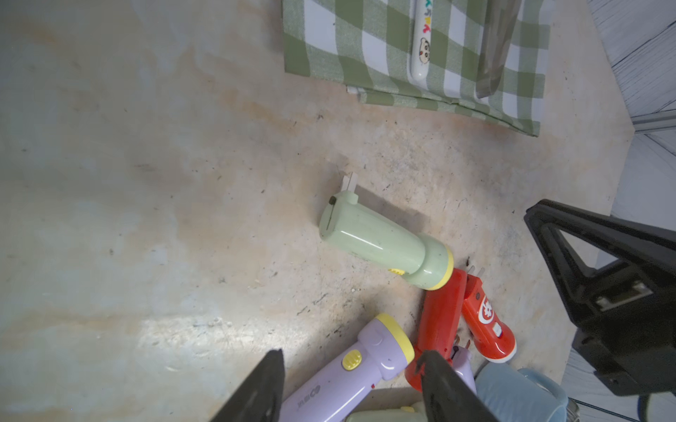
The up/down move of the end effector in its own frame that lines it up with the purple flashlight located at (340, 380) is 10 centimetres down.
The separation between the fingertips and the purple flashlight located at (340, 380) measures 11 centimetres.
